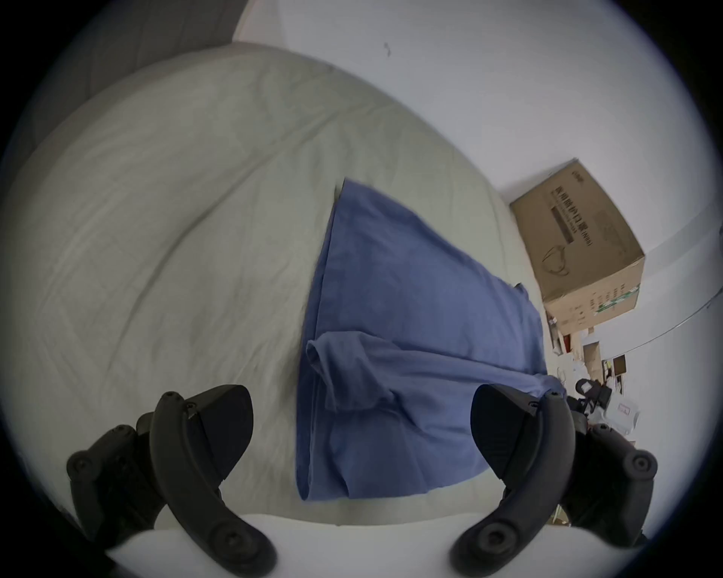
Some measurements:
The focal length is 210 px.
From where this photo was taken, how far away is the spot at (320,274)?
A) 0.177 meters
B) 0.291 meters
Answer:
A
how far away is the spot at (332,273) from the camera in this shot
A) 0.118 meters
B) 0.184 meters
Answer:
B
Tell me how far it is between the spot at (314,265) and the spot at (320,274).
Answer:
0.010 meters
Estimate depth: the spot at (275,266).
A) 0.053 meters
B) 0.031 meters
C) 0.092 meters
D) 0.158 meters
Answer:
D
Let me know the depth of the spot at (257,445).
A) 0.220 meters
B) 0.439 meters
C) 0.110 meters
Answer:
C
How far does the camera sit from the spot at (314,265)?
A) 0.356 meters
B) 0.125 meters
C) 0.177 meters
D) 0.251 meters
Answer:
C
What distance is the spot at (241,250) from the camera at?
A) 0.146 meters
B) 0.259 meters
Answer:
A
